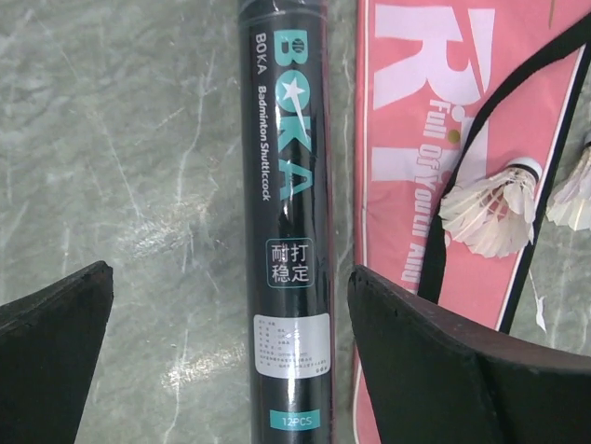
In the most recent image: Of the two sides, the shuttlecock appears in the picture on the right.
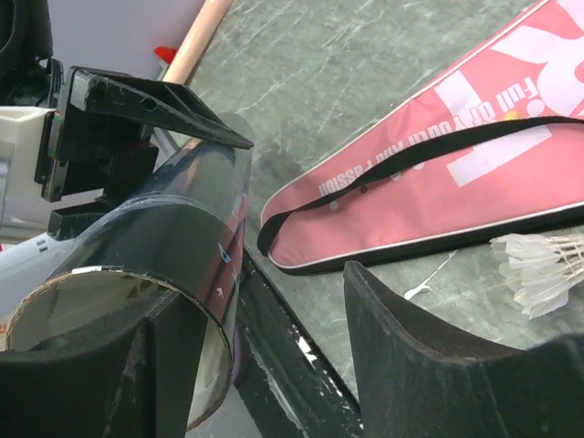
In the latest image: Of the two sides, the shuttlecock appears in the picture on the right.
